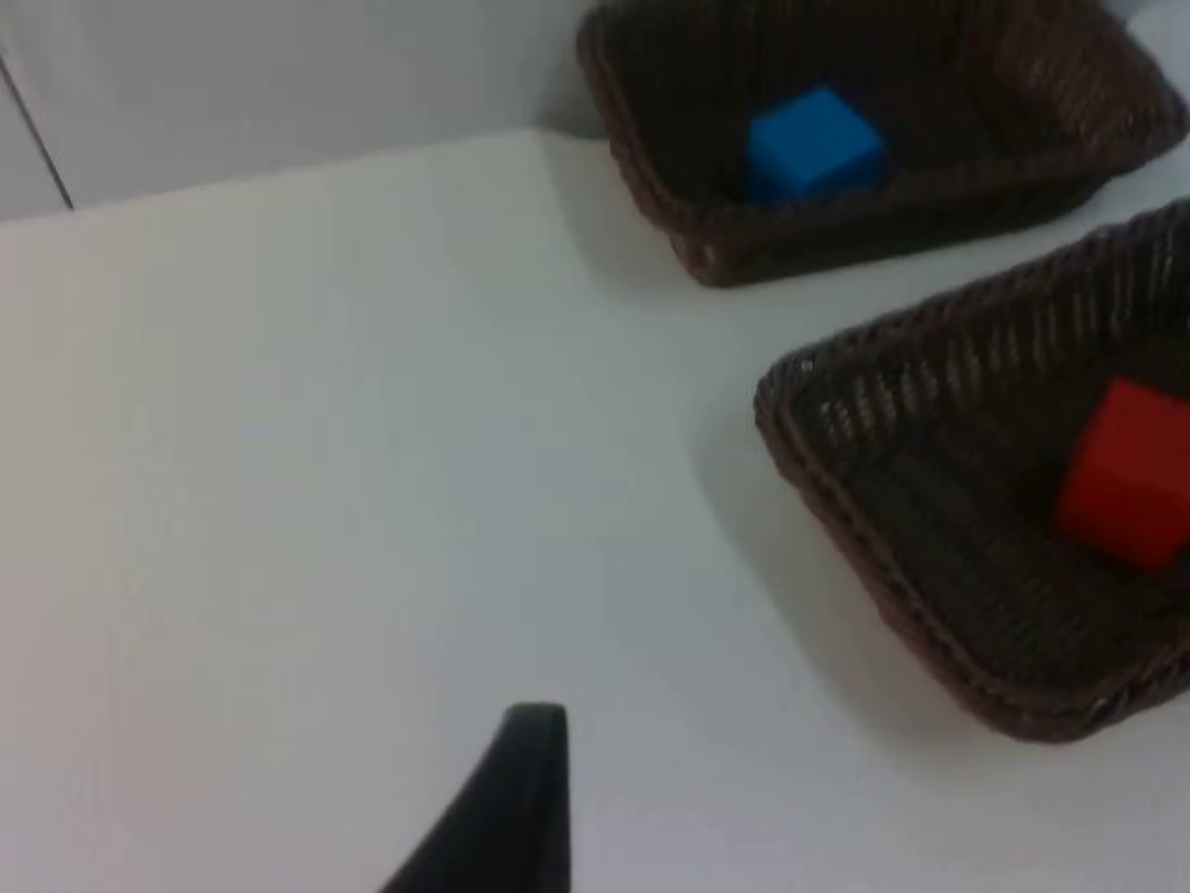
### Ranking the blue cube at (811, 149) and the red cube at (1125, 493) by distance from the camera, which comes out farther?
blue cube

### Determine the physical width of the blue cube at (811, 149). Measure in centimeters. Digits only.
6.5

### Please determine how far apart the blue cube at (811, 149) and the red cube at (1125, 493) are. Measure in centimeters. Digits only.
22.9

